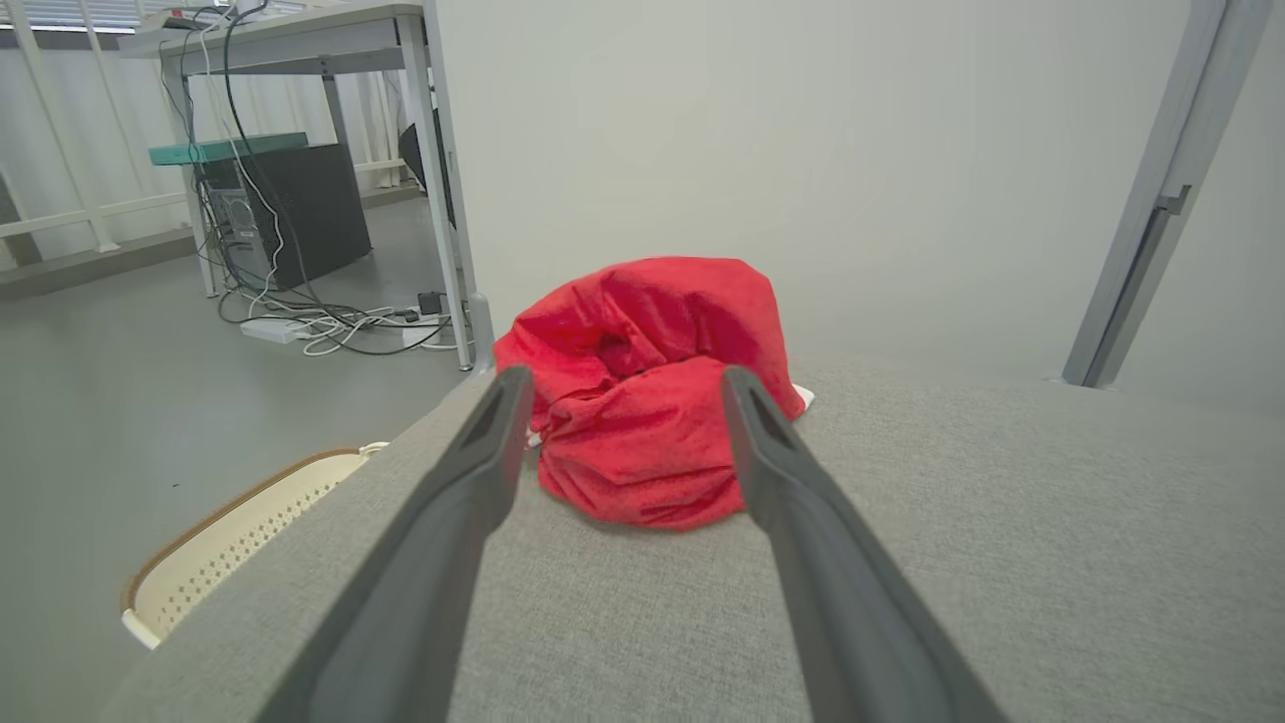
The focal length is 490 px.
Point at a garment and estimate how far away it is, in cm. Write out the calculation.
Location: (648, 386)
Endpoints: (614, 265), (701, 526)
Span in the image = sqrt((701 - 614)^2 + (526 - 265)^2) = 275 px
Actual span: about 15.1 cm
Distance = focal length * actual span / span in the image = 490 * 15.1 / 275 = 26.9 cm
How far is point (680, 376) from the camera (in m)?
0.268
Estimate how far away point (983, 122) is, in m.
0.570
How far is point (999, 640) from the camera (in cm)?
20.1
